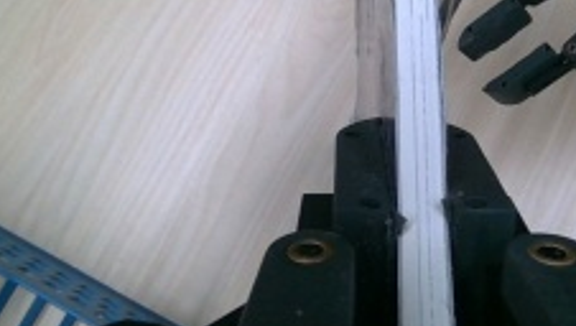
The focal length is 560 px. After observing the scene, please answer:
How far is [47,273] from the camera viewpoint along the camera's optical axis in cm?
33.2

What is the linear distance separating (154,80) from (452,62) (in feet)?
0.703

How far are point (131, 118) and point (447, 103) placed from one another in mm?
223

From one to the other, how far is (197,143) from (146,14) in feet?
0.374

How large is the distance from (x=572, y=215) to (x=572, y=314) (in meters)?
0.316

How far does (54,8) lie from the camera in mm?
443

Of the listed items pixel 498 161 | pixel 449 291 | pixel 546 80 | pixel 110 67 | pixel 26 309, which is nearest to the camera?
pixel 449 291

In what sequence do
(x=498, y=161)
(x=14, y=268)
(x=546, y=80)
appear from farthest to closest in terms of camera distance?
(x=498, y=161) > (x=14, y=268) > (x=546, y=80)

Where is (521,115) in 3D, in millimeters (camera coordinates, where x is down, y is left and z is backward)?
(-32, -158, -358)

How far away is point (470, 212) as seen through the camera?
3.04 inches

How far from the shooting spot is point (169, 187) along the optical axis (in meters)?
0.388

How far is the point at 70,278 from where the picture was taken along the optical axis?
1.150 ft

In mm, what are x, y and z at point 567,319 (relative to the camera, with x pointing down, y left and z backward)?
(17, -31, -58)

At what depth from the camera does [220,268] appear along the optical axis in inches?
14.45

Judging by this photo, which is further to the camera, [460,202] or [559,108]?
[559,108]

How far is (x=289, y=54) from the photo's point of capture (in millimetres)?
399

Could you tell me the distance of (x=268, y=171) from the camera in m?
0.378

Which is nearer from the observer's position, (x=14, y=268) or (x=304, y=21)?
(x=14, y=268)

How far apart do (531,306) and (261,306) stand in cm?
3.2

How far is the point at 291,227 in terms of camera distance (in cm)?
36.5

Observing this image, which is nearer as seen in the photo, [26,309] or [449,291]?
[449,291]

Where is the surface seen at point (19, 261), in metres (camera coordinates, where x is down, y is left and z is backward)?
(0.054, 0.149, -0.331)

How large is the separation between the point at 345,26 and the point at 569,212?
200 mm
